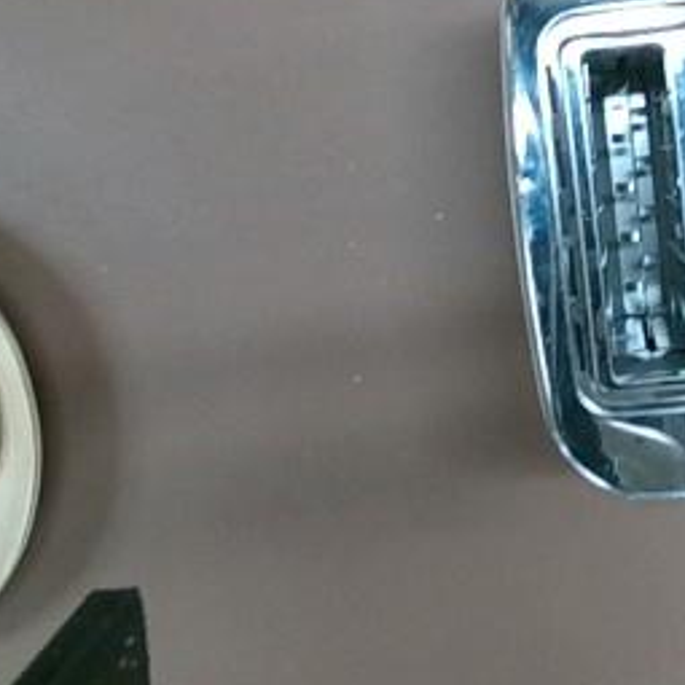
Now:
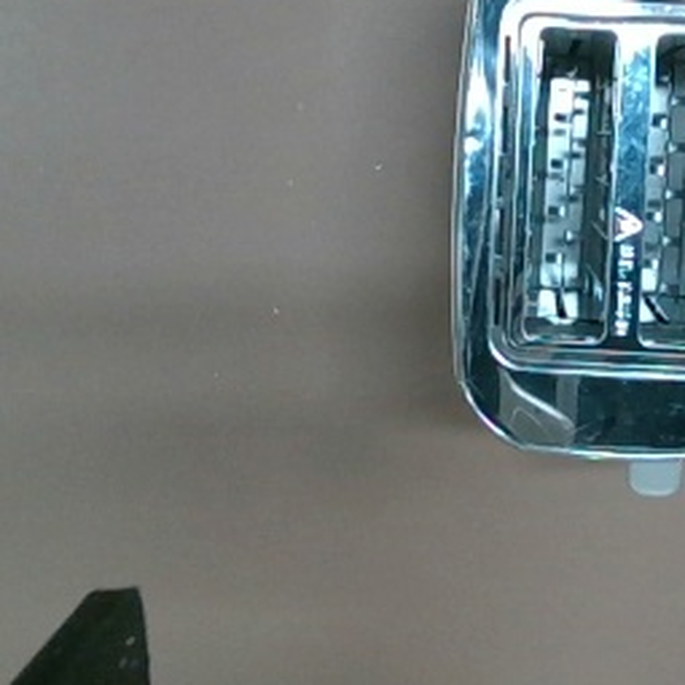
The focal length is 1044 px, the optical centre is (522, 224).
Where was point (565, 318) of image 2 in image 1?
[655, 349]
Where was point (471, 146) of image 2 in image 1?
[527, 187]
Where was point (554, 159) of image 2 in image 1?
[619, 182]
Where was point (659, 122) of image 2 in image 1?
out of view
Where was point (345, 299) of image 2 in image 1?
[426, 357]
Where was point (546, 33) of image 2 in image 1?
[588, 56]
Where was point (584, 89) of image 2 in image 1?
[639, 104]
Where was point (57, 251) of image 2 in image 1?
[132, 349]
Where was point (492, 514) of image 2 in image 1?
[612, 558]
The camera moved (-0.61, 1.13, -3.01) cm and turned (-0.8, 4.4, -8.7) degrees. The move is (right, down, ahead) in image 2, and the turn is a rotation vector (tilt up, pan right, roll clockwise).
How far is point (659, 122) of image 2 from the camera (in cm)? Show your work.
In image 1: out of view, so can't triangulate
Estimated depth ≈ 51.2 cm
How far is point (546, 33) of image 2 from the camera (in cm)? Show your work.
In image 1: (588, 56)
Lens distortion: small
Without the rotation = (588, 56) rotated by (0.8, -4.4, 8.7) degrees = (534, 47)
Parallax in y = 47 − 33 = 14 px
Pixels from centre = 47 − 224 = -177 px
Depth = (focal length × move down − pixels from centre × move ahead) / parallax = (1044 × 1.13 − (-177) × (-3.01)) / 14 = (1179.72 − 532.77) / 14 = 646.95 / 14 = 46.2 cm
